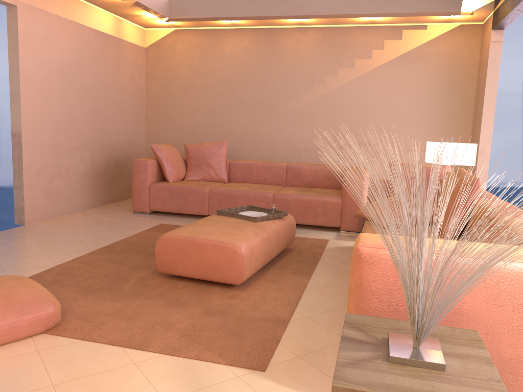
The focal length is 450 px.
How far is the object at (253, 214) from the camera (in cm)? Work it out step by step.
Edge pixels: (238, 213), (267, 215)
Real size ≈ 23.9 cm
Apparent size = √((267 − 238)² + (215 − 213)²) = 29 px
Depth = focal length × real size / apparent size = 450 × 23.9 / 29 = 370.9 cm
